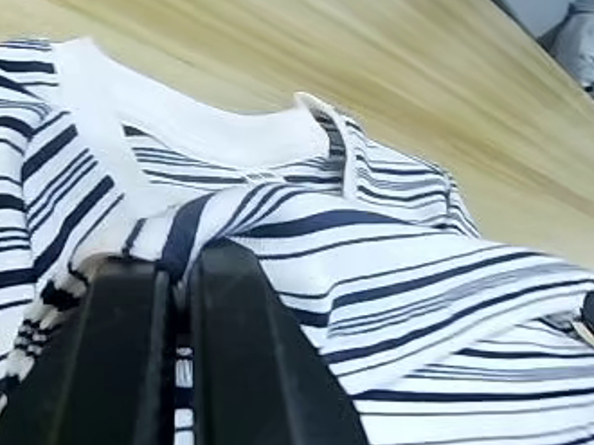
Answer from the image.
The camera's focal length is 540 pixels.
**Report the depth value at the spot at pixel (x=65, y=330). I need it in meters.**
0.066 m.

**From the camera, how far is the spot at pixel (x=454, y=139)? I need it in meters.**
0.458 m.

**Tell me the distance between the spot at pixel (x=155, y=287) and the spot at pixel (x=13, y=186). I need it in meters.**
0.060 m.

**Guess how far the spot at pixel (x=278, y=154) is from the lens. I need it in meters.**
0.217 m.

**Need to know the nearer one: the spot at pixel (x=427, y=170) or the spot at pixel (x=414, y=141).**
The spot at pixel (x=427, y=170).

**The spot at pixel (x=13, y=186) closer than 0.22 m to the lens? Write 1 for yes and 0 for no.**
1

**camera to the spot at pixel (x=155, y=287) distance pls
I need it in meters.**
0.075 m.

